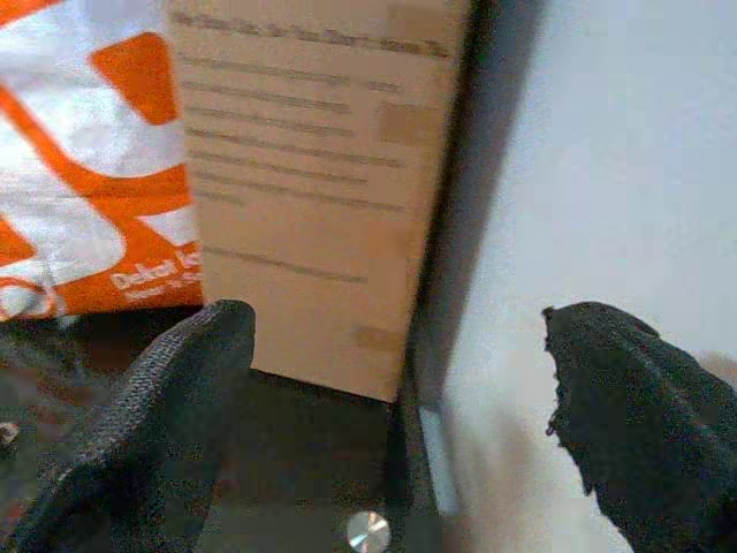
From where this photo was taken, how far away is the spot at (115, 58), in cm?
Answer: 31.6 cm from the camera.
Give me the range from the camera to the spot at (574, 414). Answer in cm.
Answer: Around 9.3 cm.
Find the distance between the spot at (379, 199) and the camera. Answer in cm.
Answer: Around 29.7 cm.
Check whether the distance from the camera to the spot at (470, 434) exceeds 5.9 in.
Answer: Yep
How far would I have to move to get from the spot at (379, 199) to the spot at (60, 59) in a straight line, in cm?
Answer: Roughly 23.7 cm.
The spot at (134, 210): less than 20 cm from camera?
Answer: Nope
